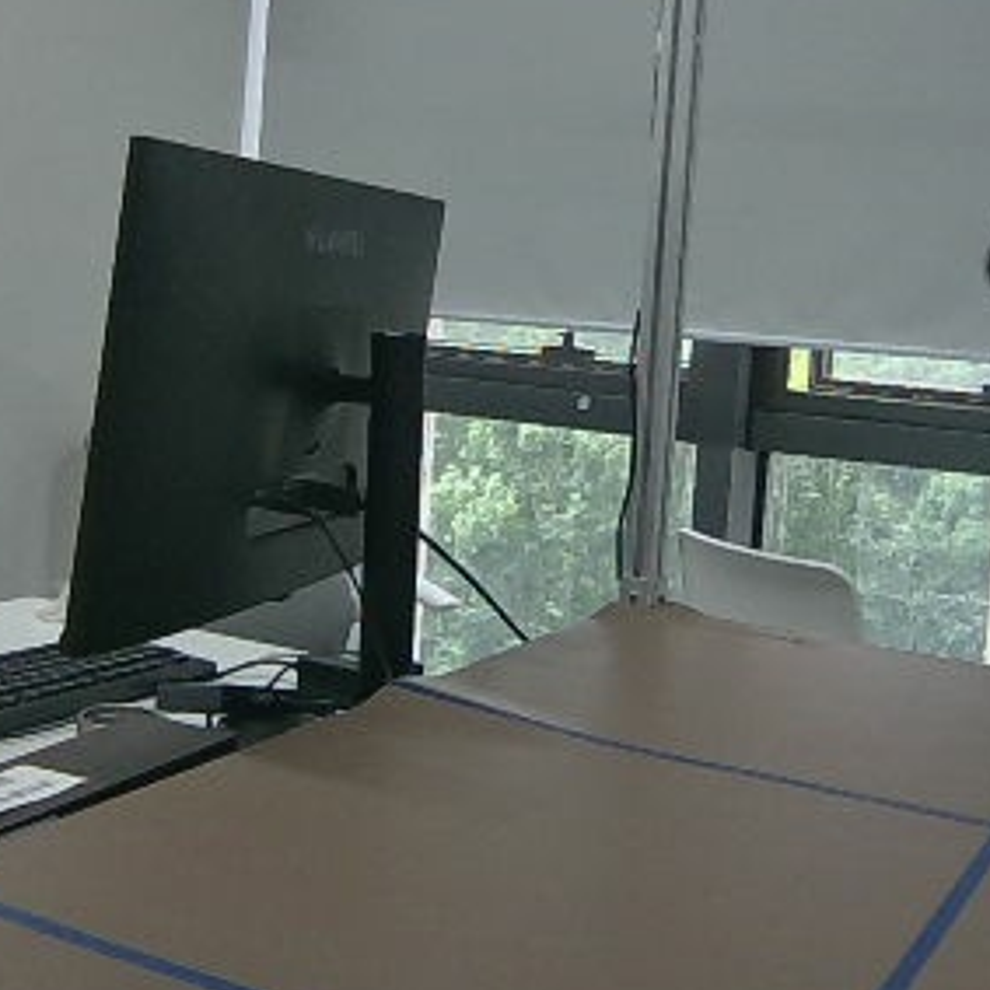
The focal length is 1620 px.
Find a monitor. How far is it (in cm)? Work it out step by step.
Pixel: (257, 439)
Endpoints: (241, 607), (301, 174)
Size in pixels = √((301 - 241)² + (607 - 174)²) = 437 px
Physical size ≈ 31.0 cm
Distance = focal length × physical size / size in pixels = 1620 × 31.0 / 437 = 114.9 cm
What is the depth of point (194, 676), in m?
1.430
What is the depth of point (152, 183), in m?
0.965
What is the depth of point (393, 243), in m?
1.330
